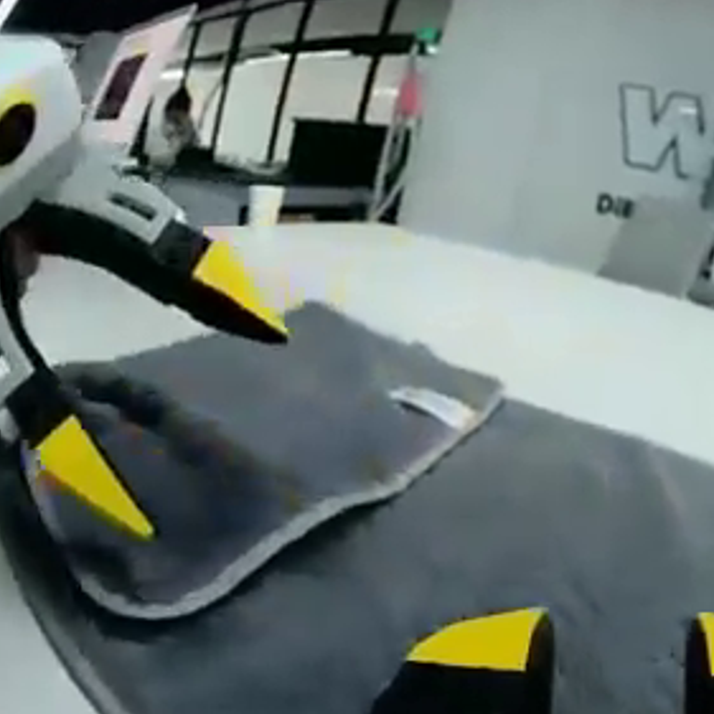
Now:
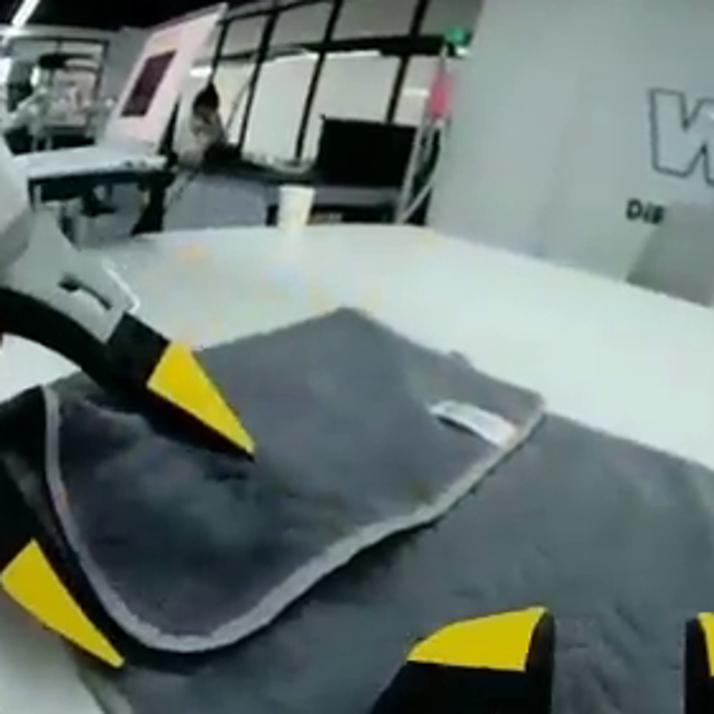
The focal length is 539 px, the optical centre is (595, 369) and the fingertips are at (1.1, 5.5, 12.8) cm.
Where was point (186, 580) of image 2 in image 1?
[151, 549]
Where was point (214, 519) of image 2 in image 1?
[180, 495]
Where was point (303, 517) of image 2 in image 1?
[264, 491]
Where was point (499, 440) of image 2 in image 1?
[456, 423]
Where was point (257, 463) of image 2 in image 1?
[221, 443]
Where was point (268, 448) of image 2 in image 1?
[231, 429]
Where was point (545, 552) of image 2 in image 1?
[504, 532]
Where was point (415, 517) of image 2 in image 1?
[371, 494]
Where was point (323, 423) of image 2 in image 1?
[286, 406]
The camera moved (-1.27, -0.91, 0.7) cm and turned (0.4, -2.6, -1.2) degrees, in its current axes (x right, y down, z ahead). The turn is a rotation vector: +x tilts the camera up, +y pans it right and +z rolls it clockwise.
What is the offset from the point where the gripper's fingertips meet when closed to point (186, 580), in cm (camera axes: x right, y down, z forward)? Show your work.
Match in image 1: (151, 549)
Lens distortion: too large to triangulate
Estimated depth ~ 14.6 cm
Right of the camera ~ -15.2 cm
Down from the camera ~ 7.8 cm
From the fingertips = (right, down, depth) - fingertips = (-15.2, 7.8, 14.6) - (1.1, 5.5, 12.8) = (-16.3, 2.3, 1.8) cm
Between the fingers? no
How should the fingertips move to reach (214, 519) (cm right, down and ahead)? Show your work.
Match in image 1: (180, 495)
Lens distortion: too large to triangulate
Estimated depth ~ 17.9 cm
Right of the camera ~ -16.0 cm
Down from the camera ~ 6.3 cm
From the fingertips = (right, down, depth) - fingertips = (-16.0, 6.3, 17.9) - (1.1, 5.5, 12.8) = (-17.1, 0.8, 5.1) cm
Between the fingers? no
